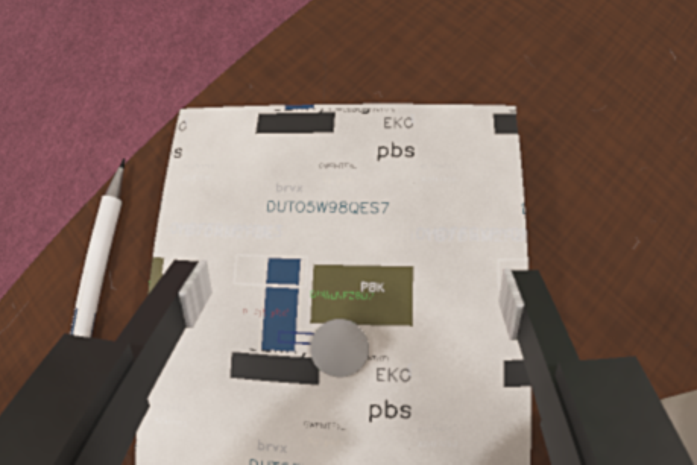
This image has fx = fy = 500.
* **the pen left or right of hand:** Left
* **delta to the coin (gripper frame):** Left: 0.008 metres, down: 0.048 metres, forward: 0.027 metres
* **the spot at pixel column 457, row 15 left or right of hand:** Right
* **the book vs the spot at pixel column 220, row 256 nearest fingers:** The book
